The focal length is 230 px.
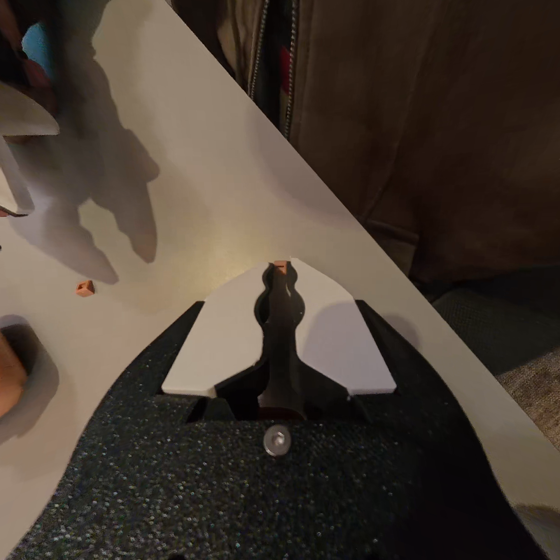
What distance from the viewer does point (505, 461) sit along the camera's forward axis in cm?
12.6

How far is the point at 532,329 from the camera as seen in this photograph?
21.6cm

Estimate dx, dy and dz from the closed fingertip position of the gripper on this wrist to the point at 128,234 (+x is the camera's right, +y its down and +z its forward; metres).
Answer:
(-0.099, -0.021, 0.011)

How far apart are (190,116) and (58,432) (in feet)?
0.715

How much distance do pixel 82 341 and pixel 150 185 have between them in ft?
0.359

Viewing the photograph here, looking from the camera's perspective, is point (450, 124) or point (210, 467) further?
point (450, 124)

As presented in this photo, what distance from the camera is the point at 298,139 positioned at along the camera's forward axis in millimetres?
156

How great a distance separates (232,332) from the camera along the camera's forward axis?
0.264 ft

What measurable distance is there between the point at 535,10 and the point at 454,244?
102mm

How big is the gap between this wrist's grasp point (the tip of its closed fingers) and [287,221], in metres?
0.029

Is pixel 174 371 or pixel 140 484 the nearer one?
pixel 140 484

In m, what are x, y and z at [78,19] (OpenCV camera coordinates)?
(-0.155, -0.200, 0.180)

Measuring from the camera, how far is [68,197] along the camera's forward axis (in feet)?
0.528

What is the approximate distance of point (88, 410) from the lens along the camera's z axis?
5.56 inches

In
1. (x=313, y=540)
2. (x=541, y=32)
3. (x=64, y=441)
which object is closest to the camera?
(x=313, y=540)

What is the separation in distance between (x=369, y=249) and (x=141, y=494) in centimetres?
14.3

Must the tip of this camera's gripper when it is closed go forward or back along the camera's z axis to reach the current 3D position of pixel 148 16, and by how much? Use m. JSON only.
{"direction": "forward", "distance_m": 0.033}

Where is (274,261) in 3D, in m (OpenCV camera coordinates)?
(-0.004, -0.012, 0.147)

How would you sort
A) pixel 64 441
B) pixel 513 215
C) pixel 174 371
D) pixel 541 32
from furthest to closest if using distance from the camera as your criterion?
1. pixel 64 441
2. pixel 513 215
3. pixel 541 32
4. pixel 174 371

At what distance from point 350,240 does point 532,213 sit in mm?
85

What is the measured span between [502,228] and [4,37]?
0.893ft

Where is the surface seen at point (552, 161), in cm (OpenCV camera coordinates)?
(11.0, -4.8, 9.5)

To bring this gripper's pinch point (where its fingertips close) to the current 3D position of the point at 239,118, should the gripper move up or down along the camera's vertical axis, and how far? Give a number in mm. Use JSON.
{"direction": "up", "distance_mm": 102}

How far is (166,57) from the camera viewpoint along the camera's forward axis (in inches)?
6.75

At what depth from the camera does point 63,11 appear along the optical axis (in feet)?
0.596

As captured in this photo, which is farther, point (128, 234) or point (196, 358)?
point (128, 234)

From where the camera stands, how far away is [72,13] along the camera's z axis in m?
0.181
